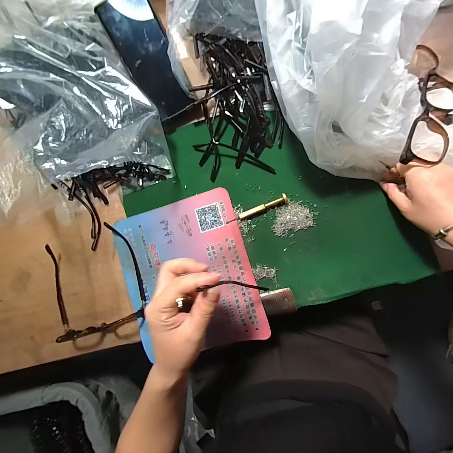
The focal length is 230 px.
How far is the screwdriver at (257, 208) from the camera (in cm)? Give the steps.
Edges: (227, 224), (286, 196)
Actual size across the line of sight ≈ 9.8 cm
Apparent size = √((286 − 227)² + (224 − 196)²) = 65 px
Distance = focal length × actual size / apparent size = 230 × 9.8 / 65 = 34.7 cm
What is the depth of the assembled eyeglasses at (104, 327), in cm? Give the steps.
Edges: (104, 222), (128, 323)
Actual size across the line of sight ≈ 16.1 cm
Apparent size = √((128 − 104)² + (323 − 222)²) = 104 px
Distance = focal length × actual size / apparent size = 230 × 16.1 / 104 = 35.6 cm
